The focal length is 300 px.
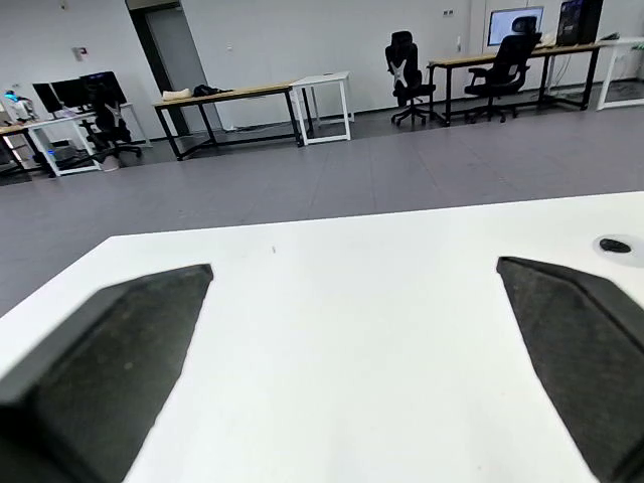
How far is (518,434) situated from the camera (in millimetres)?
209

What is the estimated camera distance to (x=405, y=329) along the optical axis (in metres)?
0.296

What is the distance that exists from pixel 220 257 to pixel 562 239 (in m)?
0.458

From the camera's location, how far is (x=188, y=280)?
85 mm

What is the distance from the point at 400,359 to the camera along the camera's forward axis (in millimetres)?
268

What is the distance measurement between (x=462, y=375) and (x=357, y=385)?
85 mm

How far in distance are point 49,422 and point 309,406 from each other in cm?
22.4

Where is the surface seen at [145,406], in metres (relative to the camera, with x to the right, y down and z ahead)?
(-0.039, 0.031, 0.063)

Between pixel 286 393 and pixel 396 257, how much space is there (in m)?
0.221

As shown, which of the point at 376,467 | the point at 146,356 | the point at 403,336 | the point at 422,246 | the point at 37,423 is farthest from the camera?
the point at 422,246

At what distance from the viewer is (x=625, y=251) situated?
34.4 centimetres

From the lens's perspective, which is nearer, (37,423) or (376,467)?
(37,423)

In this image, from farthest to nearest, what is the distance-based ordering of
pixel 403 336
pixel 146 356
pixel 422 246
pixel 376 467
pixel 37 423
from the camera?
pixel 422 246 → pixel 403 336 → pixel 376 467 → pixel 146 356 → pixel 37 423

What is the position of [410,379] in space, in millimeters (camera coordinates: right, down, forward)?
(64, 102, 252)

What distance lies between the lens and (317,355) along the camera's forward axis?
28.5 centimetres

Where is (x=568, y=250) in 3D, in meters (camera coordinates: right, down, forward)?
(0.277, -0.008, 0.360)

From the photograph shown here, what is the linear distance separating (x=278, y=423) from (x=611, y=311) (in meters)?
0.233

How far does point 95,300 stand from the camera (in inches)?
2.38

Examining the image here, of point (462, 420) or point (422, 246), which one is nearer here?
point (462, 420)

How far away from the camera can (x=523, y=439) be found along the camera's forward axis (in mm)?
206

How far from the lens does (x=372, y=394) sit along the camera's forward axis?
0.247 meters

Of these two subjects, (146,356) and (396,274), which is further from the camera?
(396,274)

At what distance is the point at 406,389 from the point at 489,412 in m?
0.060
